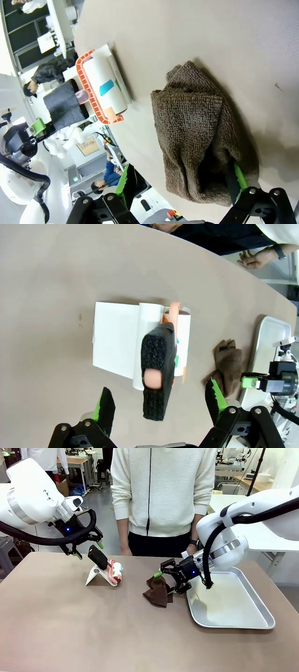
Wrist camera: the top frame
nearer of the point at [185, 33] and the point at [12, 29] - The point at [185, 33].
which nearer the cloth at [201, 135] or the point at [54, 213] - The cloth at [201, 135].
the point at [31, 7] camera distance - 311 cm.
depth reading for the point at [88, 11] - 31 cm.
the point at [115, 104] depth from viewpoint - 28 cm.
d(the point at [97, 129], the cloth at [201, 135]) - 200 cm.
